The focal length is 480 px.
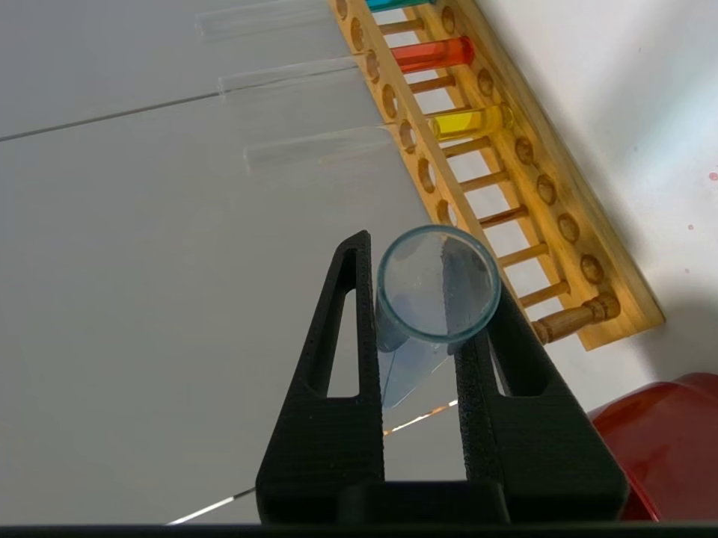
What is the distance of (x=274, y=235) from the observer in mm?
487

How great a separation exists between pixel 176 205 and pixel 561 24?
37.8 centimetres

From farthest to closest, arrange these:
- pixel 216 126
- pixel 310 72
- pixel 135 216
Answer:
pixel 310 72
pixel 216 126
pixel 135 216

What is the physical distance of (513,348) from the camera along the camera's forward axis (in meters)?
0.094

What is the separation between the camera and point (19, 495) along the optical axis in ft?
1.287

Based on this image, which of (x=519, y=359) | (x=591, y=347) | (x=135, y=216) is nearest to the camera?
(x=519, y=359)

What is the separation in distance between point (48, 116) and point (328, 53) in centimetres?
31.1

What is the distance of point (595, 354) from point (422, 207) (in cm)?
24.2

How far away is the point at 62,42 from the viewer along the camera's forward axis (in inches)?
20.96

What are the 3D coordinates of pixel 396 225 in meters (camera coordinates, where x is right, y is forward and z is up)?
(0.040, 0.504, 0.046)

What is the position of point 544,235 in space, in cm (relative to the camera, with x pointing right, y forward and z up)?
(12.4, 31.9, 2.2)

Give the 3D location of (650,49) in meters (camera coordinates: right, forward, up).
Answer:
(0.138, 0.222, 0.104)

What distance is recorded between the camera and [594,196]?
28.5 centimetres

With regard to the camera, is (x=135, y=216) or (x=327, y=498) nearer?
(x=327, y=498)

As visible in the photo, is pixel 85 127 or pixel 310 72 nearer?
pixel 85 127

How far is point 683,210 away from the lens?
23.2 cm

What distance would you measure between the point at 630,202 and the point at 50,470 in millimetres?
472

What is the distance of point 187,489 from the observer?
403mm

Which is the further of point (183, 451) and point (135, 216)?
point (135, 216)

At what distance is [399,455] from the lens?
42.7 cm

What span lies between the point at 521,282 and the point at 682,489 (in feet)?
0.690

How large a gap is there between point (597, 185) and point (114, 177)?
444mm

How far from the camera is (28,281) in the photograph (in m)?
0.447
